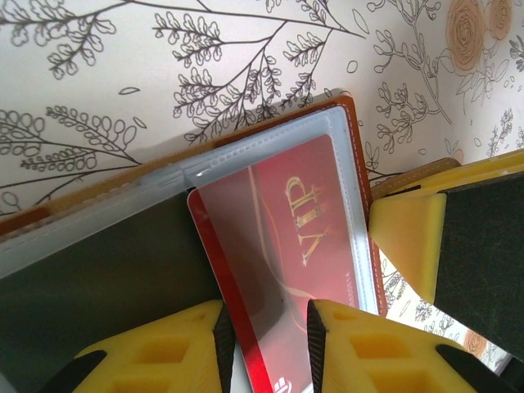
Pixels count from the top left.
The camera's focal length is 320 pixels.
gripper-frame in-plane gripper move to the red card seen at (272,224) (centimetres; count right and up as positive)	0, 2
